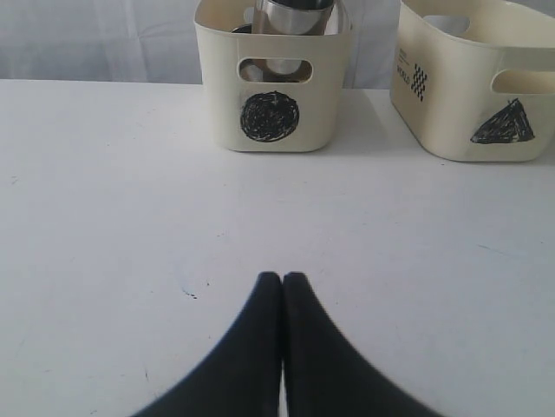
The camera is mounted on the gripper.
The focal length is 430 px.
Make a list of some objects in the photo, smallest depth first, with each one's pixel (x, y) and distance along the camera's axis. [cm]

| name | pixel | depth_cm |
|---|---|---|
| beige storage bin | [486, 93] | 44.8 |
| beige storage bin | [244, 115] | 47.8 |

